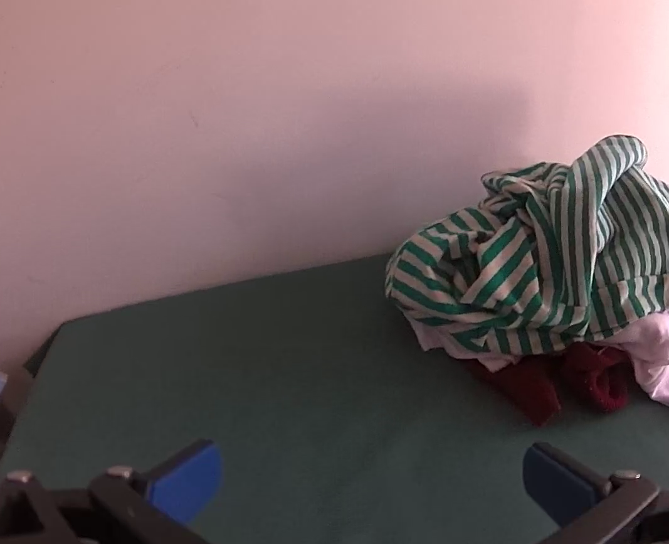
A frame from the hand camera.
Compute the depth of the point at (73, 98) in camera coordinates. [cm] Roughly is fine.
47

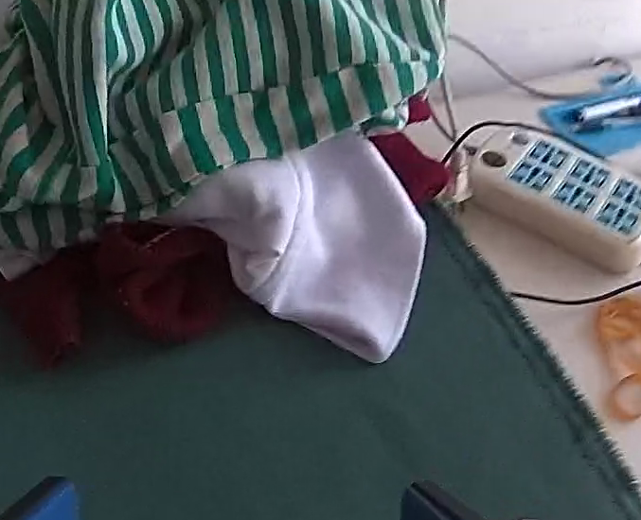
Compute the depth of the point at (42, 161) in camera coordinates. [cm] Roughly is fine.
30

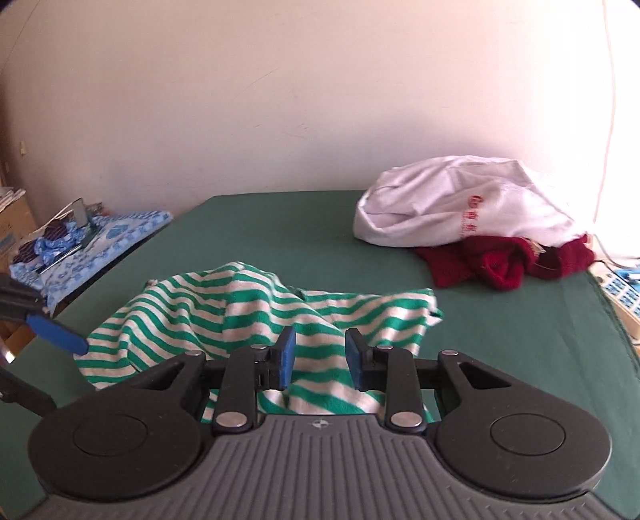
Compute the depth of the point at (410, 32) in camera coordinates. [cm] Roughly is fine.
42

